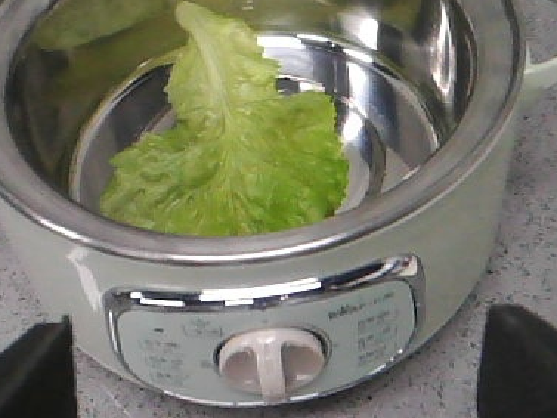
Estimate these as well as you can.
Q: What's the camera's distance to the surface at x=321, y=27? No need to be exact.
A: 0.41 meters
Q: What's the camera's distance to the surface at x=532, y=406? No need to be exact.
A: 0.10 meters
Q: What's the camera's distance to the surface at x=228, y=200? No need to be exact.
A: 0.33 meters
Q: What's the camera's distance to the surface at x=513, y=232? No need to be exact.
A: 0.39 meters
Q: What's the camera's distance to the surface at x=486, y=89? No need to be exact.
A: 0.28 meters
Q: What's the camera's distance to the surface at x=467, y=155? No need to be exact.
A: 0.26 meters
